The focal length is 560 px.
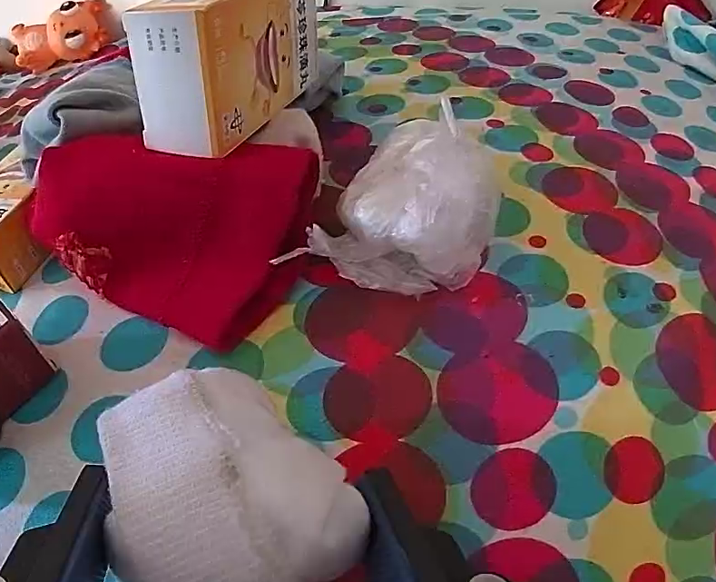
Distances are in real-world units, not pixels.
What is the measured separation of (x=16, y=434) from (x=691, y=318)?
0.223 metres

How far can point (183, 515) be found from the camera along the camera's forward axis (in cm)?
8.4

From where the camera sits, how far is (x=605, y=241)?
18.8cm

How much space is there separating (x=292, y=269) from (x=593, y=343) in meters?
0.100

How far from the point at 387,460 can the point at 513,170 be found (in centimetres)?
13.7

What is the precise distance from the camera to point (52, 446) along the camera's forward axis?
0.485 ft

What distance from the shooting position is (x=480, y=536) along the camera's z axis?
0.122 m

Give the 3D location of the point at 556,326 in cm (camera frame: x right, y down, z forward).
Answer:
(6.2, 1.0, 16.4)

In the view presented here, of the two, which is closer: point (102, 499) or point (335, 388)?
point (102, 499)

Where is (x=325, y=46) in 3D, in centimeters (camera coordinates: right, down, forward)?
(-1.5, -15.9, 34.0)

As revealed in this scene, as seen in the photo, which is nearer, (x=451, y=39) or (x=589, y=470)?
(x=589, y=470)

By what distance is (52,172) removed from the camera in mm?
172

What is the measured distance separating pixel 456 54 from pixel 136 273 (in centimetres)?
23.3

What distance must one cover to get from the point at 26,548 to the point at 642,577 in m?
0.131

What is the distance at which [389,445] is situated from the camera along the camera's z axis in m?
0.142

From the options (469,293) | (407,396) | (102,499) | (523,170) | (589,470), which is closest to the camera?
(102,499)

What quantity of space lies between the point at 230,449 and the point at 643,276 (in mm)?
151

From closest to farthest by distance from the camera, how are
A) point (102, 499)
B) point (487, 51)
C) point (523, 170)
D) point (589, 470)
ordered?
point (102, 499)
point (589, 470)
point (523, 170)
point (487, 51)

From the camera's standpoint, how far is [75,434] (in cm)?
15.1

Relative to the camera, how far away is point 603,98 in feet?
0.865

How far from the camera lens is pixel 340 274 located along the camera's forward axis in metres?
0.177

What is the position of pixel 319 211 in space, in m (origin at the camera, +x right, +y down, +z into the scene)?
(-0.014, -0.031, 0.215)
